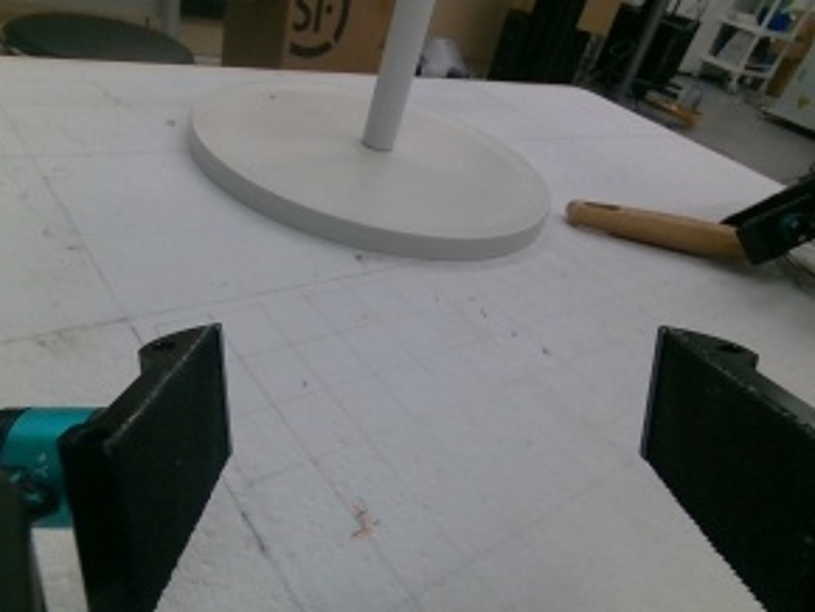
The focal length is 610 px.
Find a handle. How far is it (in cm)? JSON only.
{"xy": [675, 231], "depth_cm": 36.5}
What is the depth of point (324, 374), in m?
0.208
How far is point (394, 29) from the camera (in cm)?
31.8
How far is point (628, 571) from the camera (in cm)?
17.3
